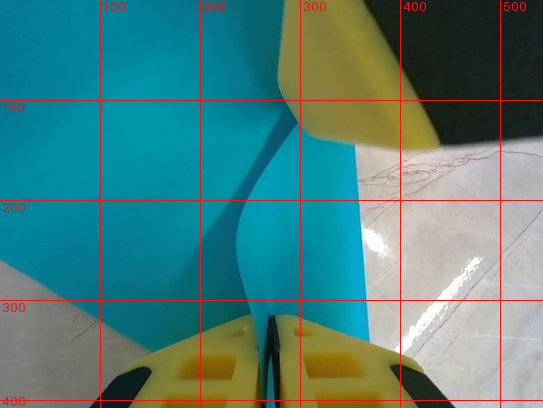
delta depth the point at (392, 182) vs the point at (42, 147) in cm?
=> The point at (392, 182) sits 3.4 centimetres further back.
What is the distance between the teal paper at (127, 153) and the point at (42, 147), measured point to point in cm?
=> ~1.8 centimetres
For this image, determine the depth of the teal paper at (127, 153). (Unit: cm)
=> About 7.9 centimetres from the camera.
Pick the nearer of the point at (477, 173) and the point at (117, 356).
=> The point at (117, 356) is in front.
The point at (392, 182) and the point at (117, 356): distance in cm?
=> That's roughly 9.3 centimetres.
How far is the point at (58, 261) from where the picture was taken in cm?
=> The camera is 7.6 centimetres from the point at (58, 261).
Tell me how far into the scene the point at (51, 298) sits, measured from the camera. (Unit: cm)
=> Roughly 7.7 centimetres.
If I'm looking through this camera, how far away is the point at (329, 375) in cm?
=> Maybe 7.0 centimetres.
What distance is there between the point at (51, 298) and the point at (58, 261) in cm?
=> Roughly 0.9 centimetres in a straight line.
